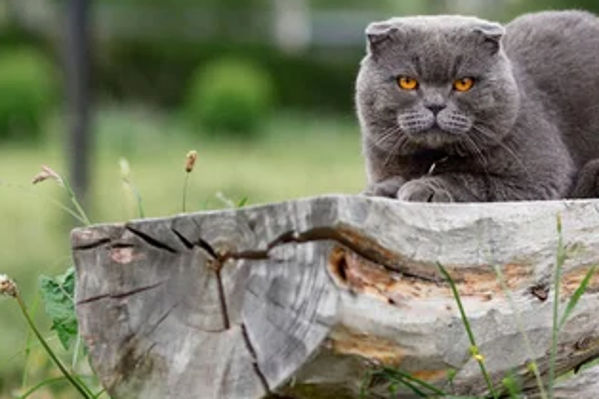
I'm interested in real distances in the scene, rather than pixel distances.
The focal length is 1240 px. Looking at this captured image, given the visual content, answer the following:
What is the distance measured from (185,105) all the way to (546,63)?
1843 centimetres

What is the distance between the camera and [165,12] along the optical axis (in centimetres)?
2912

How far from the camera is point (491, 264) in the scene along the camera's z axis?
2.23 meters

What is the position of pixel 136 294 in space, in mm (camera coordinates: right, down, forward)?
(-293, 172, 2268)

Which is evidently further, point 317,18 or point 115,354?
point 317,18

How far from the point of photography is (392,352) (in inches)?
82.0

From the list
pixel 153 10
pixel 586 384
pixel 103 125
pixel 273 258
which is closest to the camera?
pixel 273 258

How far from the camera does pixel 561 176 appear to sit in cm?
293

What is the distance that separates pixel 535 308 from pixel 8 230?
6614 mm

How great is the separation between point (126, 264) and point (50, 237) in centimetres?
570

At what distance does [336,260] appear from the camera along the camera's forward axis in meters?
2.02

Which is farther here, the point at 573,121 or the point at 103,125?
the point at 103,125

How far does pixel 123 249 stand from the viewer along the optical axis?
2279 mm

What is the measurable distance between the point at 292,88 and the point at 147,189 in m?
11.6

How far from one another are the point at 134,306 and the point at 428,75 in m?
0.90

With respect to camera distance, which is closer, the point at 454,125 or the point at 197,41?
the point at 454,125

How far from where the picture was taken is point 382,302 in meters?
2.06

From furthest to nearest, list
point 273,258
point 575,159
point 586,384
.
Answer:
point 575,159
point 586,384
point 273,258

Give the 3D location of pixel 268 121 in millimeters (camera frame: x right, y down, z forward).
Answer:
(-487, -1218, 19438)

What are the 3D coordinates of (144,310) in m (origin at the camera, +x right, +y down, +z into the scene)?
(-0.28, 0.20, 2.26)

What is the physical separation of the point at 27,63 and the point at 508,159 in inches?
609

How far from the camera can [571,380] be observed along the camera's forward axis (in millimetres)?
2537

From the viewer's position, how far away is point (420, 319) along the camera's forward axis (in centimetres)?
212
